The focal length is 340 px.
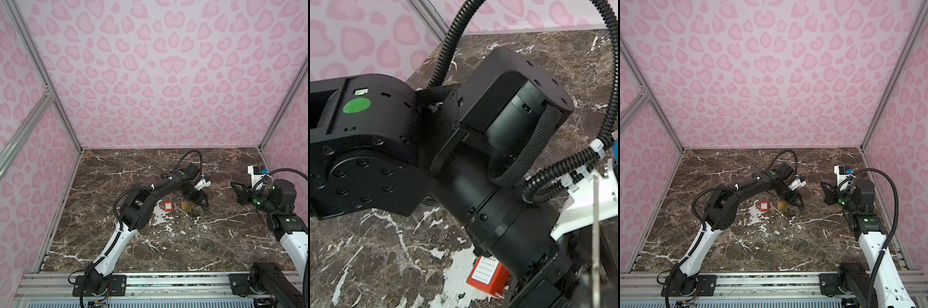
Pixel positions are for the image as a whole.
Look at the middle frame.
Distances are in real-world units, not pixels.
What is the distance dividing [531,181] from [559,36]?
0.475 m

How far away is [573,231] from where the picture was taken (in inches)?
10.35

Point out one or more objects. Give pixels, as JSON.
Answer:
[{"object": "key", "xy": [596, 221]}]

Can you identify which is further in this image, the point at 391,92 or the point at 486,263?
the point at 486,263

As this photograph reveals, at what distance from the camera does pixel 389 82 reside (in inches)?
10.56

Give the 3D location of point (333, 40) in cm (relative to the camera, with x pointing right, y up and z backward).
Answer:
(-26.6, 23.9, -88.5)

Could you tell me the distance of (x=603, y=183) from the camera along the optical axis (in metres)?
0.249

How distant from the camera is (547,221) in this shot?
26.5 centimetres

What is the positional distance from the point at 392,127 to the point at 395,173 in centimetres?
2.6

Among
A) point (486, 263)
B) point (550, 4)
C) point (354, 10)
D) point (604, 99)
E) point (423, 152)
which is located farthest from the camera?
point (354, 10)

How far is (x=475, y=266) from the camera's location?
1.408ft

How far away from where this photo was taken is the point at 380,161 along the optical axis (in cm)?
22.9

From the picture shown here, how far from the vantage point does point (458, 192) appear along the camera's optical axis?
0.272 meters

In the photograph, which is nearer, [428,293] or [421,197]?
[421,197]

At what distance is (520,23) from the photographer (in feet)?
2.496

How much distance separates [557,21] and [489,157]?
1.682 feet

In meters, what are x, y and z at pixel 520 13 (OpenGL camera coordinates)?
(0.119, 0.288, -0.741)

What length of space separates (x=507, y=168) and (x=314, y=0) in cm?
74.9
